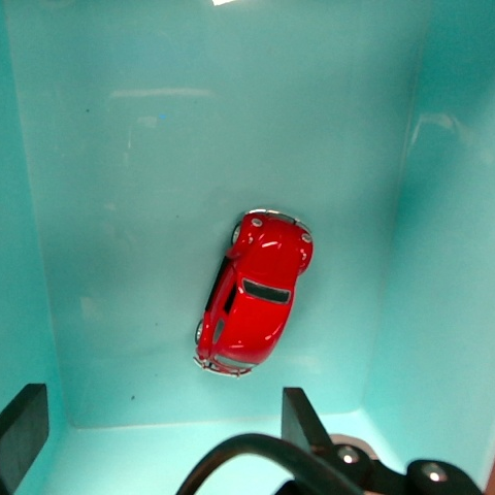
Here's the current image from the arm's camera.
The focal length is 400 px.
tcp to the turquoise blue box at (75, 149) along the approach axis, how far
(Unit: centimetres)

7.3 cm.

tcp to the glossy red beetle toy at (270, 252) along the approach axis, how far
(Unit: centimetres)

7.1 cm.

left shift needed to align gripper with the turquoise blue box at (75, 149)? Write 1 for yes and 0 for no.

1

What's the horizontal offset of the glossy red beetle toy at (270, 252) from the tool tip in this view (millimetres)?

Right 55 mm.

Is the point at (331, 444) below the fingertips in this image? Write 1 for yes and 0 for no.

1.

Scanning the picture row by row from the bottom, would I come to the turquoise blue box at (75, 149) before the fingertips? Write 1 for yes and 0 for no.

0.

